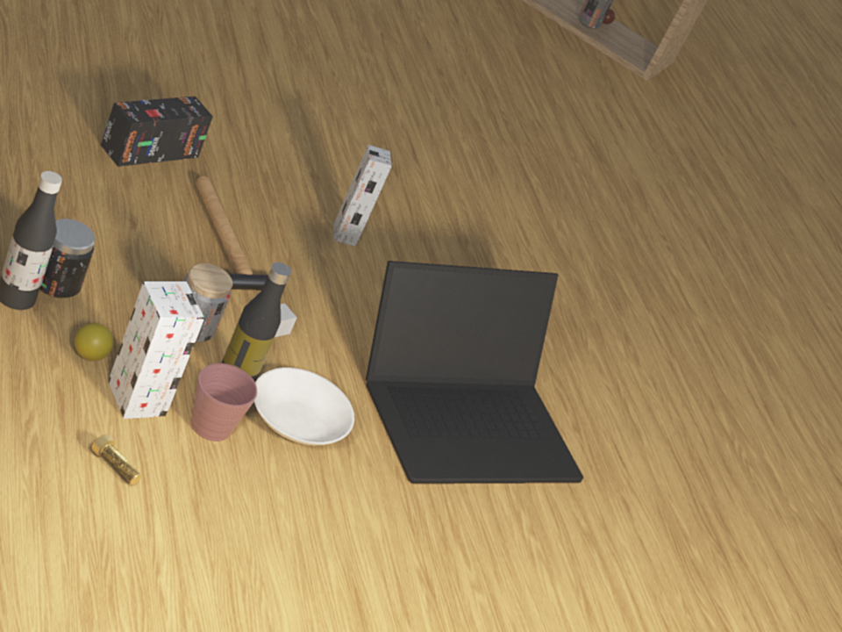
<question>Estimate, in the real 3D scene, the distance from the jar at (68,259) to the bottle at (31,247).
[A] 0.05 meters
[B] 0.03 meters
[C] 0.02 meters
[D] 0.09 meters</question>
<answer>[D]</answer>
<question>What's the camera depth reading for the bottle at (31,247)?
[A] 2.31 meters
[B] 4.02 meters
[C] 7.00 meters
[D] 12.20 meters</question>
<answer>[A]</answer>
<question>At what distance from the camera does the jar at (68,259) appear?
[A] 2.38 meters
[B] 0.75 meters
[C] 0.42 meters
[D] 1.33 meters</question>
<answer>[A]</answer>
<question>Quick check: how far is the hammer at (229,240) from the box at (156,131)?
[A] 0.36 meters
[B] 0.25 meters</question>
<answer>[B]</answer>
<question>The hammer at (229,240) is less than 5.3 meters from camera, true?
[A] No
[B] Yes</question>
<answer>[B]</answer>
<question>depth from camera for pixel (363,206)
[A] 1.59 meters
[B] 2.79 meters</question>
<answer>[B]</answer>
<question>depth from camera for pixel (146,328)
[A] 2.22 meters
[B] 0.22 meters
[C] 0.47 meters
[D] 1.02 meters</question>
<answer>[A]</answer>
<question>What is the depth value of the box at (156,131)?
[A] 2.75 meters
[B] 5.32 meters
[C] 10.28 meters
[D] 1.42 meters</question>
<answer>[A]</answer>
